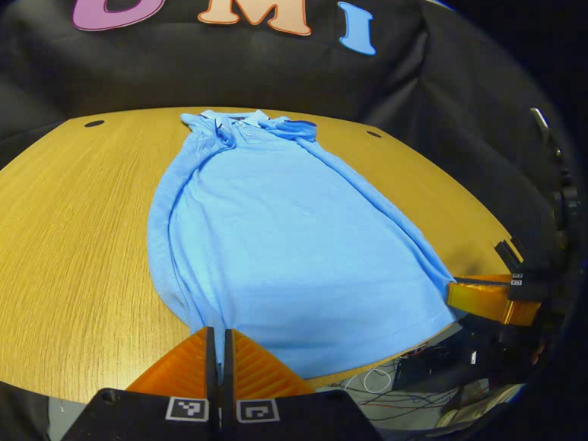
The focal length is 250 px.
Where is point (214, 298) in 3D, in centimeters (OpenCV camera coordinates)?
(-5.6, 6.5, 16.1)

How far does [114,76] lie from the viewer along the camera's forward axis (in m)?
0.408

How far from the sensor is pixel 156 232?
190mm

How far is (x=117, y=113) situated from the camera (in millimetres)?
482

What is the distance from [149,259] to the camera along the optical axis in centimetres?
16.8

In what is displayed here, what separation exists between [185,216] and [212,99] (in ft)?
1.827

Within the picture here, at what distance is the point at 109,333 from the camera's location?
111 mm

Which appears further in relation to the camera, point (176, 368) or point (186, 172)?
point (186, 172)

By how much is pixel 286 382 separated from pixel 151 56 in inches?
29.53

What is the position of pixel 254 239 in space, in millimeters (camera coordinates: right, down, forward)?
(-36, 19, 218)

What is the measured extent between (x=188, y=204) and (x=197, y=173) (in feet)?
0.219

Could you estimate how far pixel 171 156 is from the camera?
1.037 ft

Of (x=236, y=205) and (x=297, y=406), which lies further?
(x=236, y=205)

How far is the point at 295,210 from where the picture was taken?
27.0cm

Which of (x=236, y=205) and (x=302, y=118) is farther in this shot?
(x=302, y=118)

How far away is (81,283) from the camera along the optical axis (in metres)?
0.128

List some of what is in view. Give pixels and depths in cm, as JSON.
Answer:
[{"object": "wooden table", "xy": [42, 246], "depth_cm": 13.4}, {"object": "light blue polo shirt", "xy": [285, 246], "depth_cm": 22.2}]

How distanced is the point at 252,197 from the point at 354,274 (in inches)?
5.67
